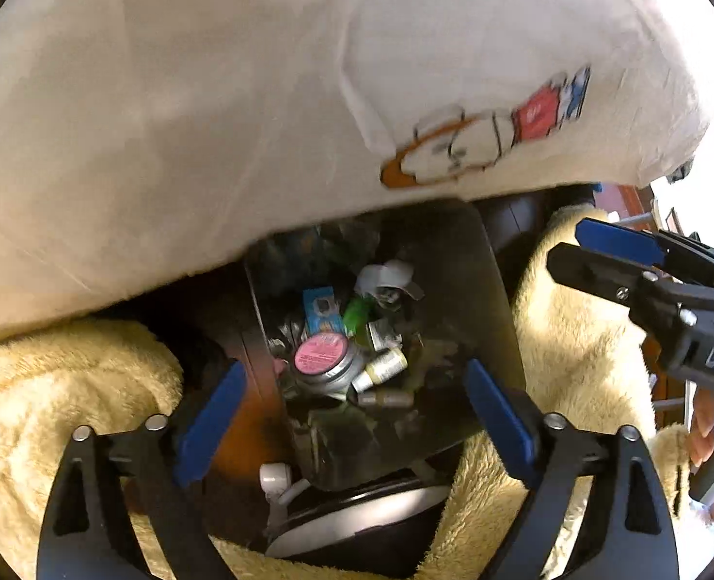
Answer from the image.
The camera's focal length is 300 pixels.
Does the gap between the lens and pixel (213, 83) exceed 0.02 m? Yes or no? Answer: yes
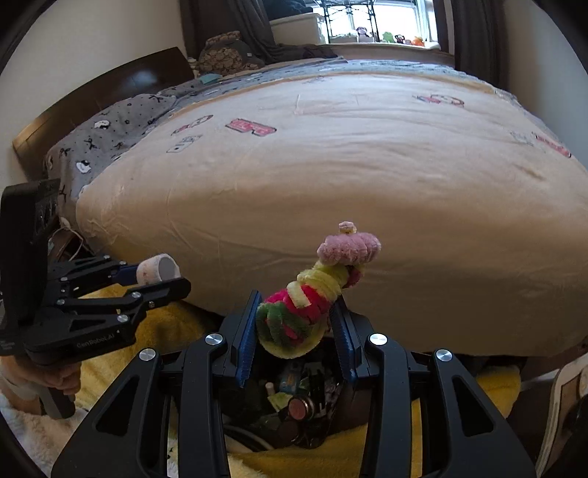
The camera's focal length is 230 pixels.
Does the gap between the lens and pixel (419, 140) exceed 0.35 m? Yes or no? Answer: no
